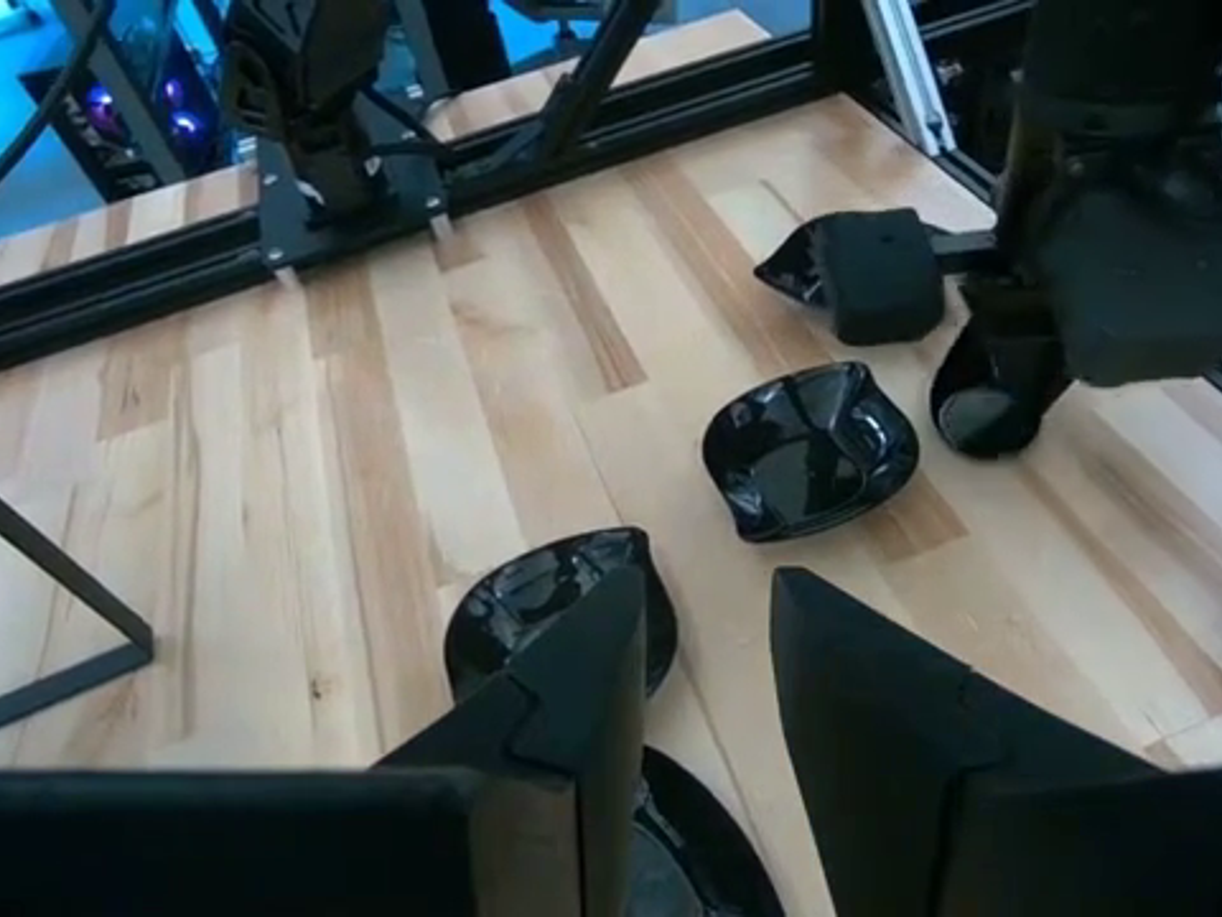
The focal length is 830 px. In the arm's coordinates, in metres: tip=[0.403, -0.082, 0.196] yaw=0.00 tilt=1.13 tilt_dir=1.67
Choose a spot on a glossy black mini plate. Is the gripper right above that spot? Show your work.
Glossy black mini plate: at (810, 441)
Going straight down, the gripper lands: below the picture
Offset right in the picture ≈ 0.029 m
Offset up in the picture ≈ 0.197 m
Picture right, in the arm's axes = (cos(yaw), sin(yaw)) = (cos(0.00), sin(0.00)) = (1.000, 0.000)
Picture up, in the arm's axes = (-sin(yaw), cos(yaw)) = (0.000, 1.000)
Move = offset right × picture right + offset up × picture up = 0.029 × (1.000, 0.000) + 0.197 × (0.000, 1.000) = (0.029, 0.197) m
Target = tip + move = (0.403, -0.082) + (0.029, 0.197) = (0.432, 0.115) m
Length of the move = √(0.029² + 0.197²) = 0.199 m
Lined up (within 0.02 m)? 0.199 ≥ 0.02, so no
